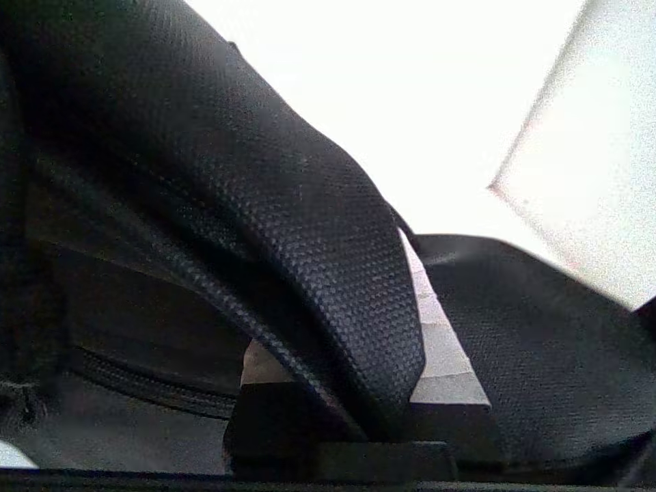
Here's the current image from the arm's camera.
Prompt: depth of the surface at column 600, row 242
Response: 57.4 cm

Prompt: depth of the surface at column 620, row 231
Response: 54.7 cm

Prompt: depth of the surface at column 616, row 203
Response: 54.4 cm

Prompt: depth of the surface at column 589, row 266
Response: 59.5 cm

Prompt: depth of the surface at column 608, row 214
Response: 55.7 cm

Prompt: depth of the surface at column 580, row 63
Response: 54.7 cm

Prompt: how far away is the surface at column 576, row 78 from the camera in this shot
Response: 55.7 cm

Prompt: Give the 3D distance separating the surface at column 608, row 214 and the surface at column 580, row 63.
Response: 18.5 cm

